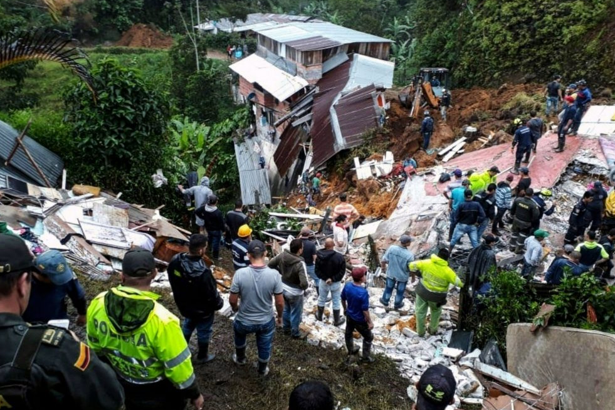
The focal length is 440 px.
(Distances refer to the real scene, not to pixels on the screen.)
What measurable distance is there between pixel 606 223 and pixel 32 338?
10.1 m

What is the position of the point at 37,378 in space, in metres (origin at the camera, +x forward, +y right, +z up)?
(1.75, -1.07, -0.69)

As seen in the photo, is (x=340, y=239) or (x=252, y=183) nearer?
(x=340, y=239)

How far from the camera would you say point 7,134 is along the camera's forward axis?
989 centimetres

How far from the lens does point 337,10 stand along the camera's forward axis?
135ft

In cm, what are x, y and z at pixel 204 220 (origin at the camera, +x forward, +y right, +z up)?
(899, -209, -31)

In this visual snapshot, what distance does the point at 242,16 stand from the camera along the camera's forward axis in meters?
40.1

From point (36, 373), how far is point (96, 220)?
7466 mm

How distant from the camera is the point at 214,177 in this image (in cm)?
1936

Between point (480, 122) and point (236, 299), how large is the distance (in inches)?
567

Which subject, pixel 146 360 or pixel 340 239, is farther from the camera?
pixel 340 239

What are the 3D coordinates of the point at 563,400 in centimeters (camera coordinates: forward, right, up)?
(486, 280, -214)

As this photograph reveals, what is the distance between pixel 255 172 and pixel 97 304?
655 inches

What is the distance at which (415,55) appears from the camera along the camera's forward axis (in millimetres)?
25939

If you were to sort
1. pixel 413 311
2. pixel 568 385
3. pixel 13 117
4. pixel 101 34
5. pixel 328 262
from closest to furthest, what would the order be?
pixel 568 385 < pixel 328 262 < pixel 413 311 < pixel 13 117 < pixel 101 34

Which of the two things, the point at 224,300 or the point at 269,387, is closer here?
the point at 269,387

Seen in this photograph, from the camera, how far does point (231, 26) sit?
130 feet

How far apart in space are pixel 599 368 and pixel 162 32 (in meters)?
44.3

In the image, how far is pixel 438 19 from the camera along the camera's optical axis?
25239 millimetres

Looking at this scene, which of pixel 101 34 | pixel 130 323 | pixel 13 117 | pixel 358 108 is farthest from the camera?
pixel 101 34

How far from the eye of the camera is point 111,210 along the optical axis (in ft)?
29.0

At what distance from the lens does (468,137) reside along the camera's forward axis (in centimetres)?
1553

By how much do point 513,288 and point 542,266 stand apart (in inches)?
149
